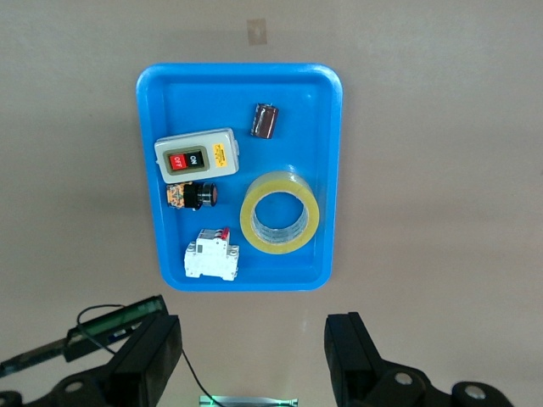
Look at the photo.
Tell me which of the tape @ (278, 213) and the grey switch box @ (198, 155) sits nearer to the lens.
Answer: grey switch box
The point at (72, 371) is it farther from camera than the short dark cylinder @ (266, 121)? Reply YES or NO.
Answer: YES.
Distance of the grey switch box @ (198, 155) relative to the tape @ (278, 213), in mm? No need to be exact. Leave out the unit.
Answer: 156
What depth does the camera see the point at (299, 233) at, in mm? No need to be exact. Leave out the unit.
Answer: 472
